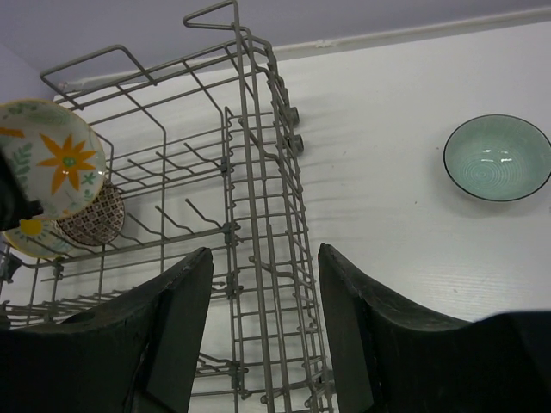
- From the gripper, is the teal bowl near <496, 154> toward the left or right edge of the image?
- right
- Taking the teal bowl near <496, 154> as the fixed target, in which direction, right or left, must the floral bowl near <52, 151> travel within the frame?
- right
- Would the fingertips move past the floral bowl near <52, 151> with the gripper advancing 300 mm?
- yes
